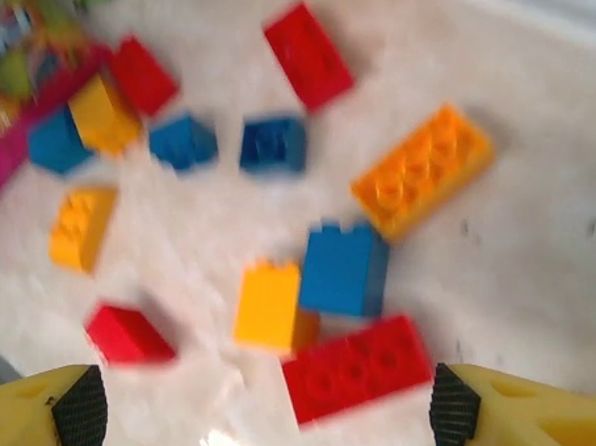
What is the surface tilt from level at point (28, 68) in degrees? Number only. 15
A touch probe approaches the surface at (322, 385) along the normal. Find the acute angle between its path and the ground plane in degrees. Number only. 88
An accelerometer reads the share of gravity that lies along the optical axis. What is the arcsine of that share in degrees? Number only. 61
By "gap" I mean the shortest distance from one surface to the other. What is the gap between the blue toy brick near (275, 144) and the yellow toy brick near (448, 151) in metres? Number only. 0.036
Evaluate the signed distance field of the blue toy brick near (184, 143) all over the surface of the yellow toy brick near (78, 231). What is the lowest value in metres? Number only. 0.054
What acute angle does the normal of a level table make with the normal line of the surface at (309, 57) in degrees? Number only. 2
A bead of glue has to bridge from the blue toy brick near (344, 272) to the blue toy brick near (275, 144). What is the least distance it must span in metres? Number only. 0.043
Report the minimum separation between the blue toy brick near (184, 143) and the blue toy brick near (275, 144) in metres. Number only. 0.030
